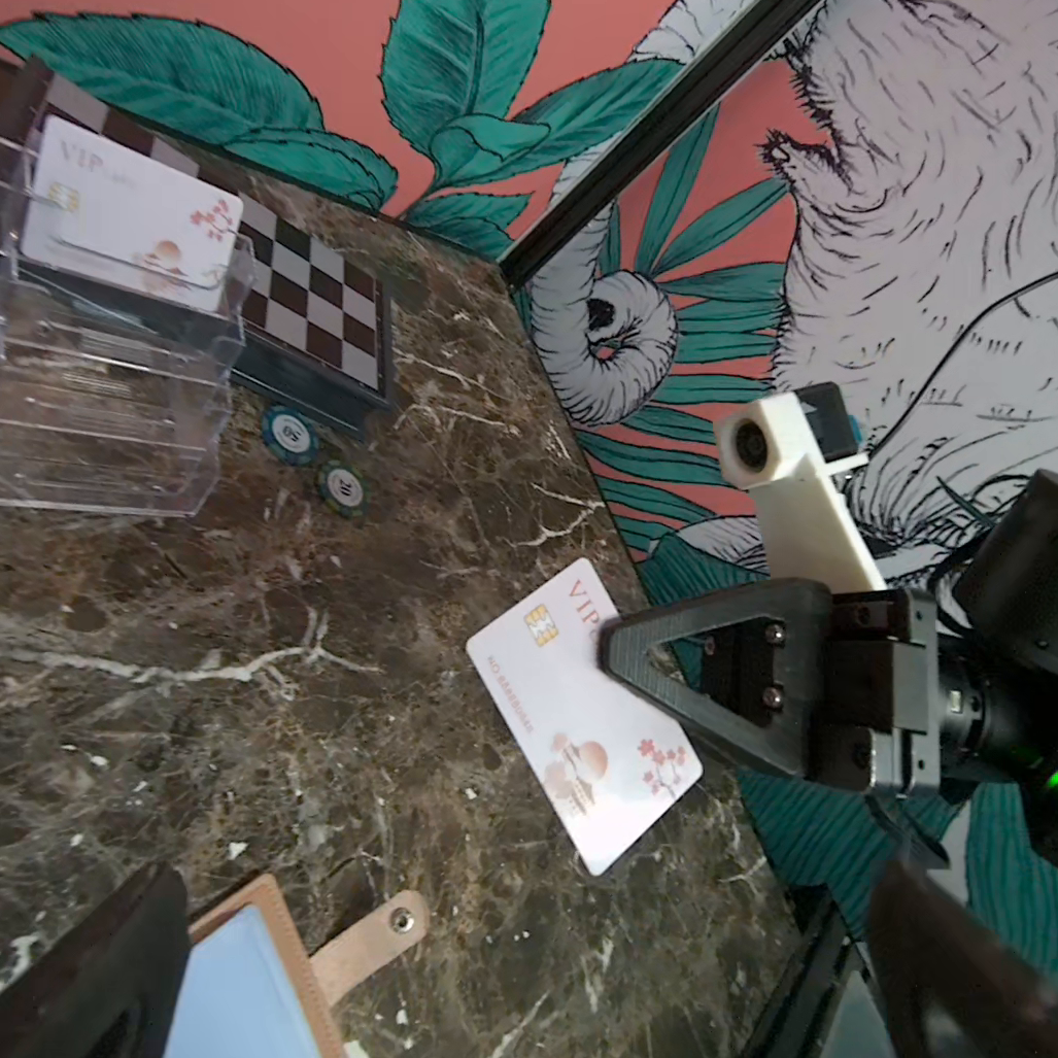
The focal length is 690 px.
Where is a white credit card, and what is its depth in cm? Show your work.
Position in the image: (612, 756)
Opposite edges: (524, 599), (650, 825)
Size in the image = sqrt((650 - 524)^2 + (825 - 599)^2) = 259 px
Physical size ≈ 8.5 cm
Depth = focal length * physical size / size in the image = 690 * 8.5 / 259 = 22.6 cm
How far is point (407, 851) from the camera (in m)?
0.377
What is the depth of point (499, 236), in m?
0.831
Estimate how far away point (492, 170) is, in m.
0.733
